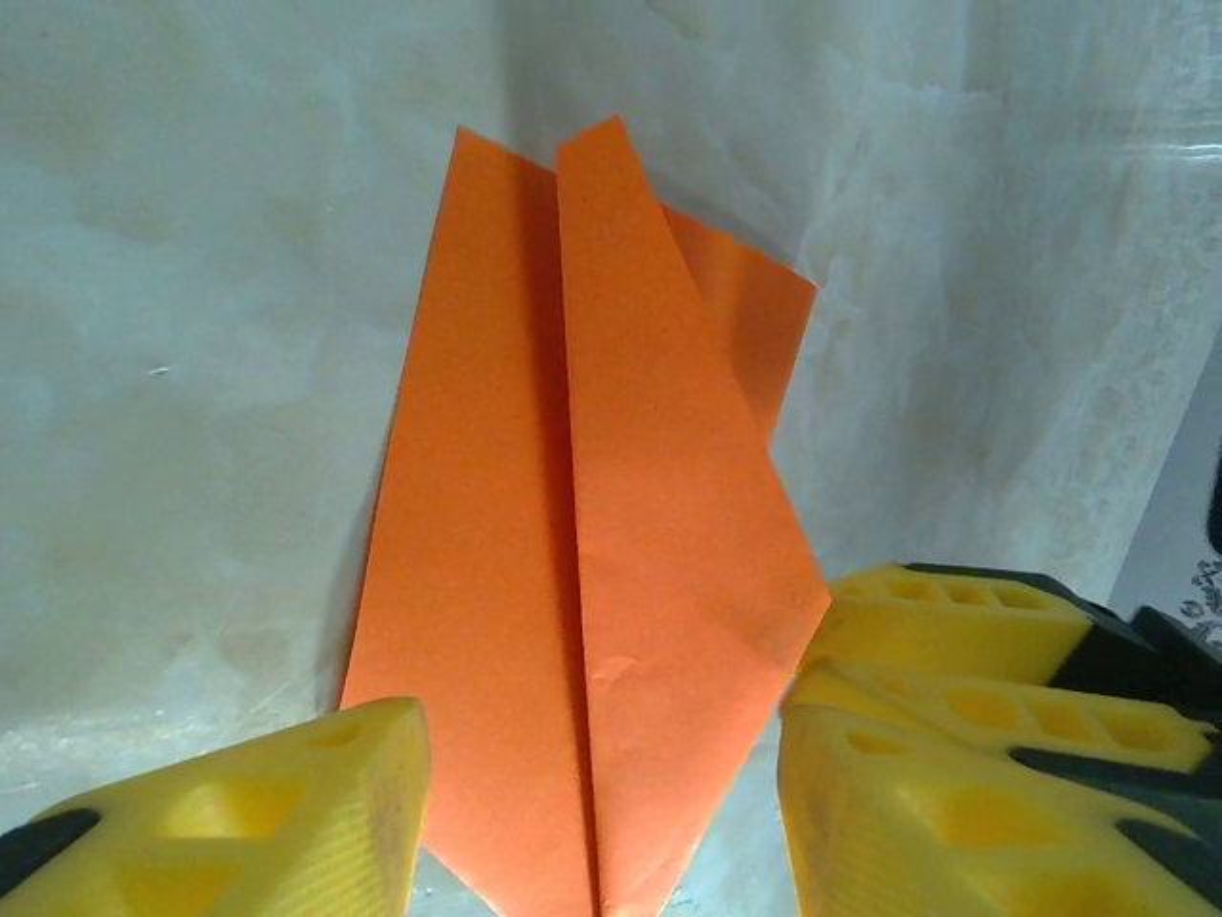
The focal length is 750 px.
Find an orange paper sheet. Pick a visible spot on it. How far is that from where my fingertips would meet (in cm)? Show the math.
Where the fingertips would meet: pixel (604, 739), depth ≈ 9.4 cm
Orange paper sheet: pixel (701, 583), depth ≈ 14.7 cm
Forward = object depth - fingertip depth = 14.7 - 9.4 = 5.3 cm
Right of the fingertips ≈ 1.9 cm
Down from the fingertips ≈ -1.1 cm
Total distance = √(forward² + right² + down²) = √(5.3² + 1.9² + (-1.1)²) = 5.7 cm
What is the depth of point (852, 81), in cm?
16.6
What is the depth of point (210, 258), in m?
0.091
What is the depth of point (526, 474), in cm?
13.4
